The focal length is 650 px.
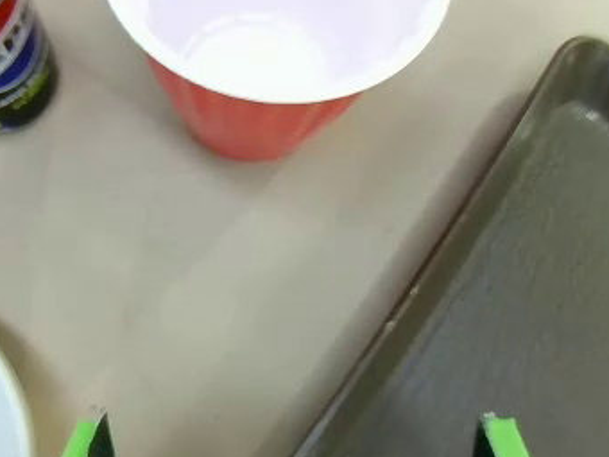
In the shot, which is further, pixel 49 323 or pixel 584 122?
pixel 584 122

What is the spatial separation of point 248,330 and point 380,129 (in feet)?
0.33

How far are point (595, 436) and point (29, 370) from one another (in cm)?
24.2

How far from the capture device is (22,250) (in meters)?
0.24

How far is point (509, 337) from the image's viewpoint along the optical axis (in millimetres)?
263

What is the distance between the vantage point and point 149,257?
249 mm

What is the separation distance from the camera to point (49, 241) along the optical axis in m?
0.24

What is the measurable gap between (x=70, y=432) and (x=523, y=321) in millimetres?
191

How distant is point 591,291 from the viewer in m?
0.27

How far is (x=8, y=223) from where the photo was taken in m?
0.24

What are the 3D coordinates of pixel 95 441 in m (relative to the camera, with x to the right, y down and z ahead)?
(-0.041, 0.042, 0.118)

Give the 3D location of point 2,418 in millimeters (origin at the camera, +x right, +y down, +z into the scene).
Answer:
(-117, 73, 226)

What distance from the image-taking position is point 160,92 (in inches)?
10.34

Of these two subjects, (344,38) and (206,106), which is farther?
(344,38)

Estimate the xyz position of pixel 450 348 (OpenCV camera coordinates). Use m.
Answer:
(0.060, 0.049, 0.258)

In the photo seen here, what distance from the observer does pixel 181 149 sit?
0.26 m

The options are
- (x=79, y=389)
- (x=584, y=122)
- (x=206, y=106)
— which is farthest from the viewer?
(x=584, y=122)

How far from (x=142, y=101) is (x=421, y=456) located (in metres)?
0.18

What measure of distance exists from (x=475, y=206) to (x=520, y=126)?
0.135 feet

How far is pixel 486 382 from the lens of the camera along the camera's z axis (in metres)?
0.26

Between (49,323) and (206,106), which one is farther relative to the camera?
(49,323)

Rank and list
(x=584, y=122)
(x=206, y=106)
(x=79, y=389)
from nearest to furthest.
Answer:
1. (x=206, y=106)
2. (x=79, y=389)
3. (x=584, y=122)

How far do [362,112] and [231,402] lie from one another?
132 millimetres
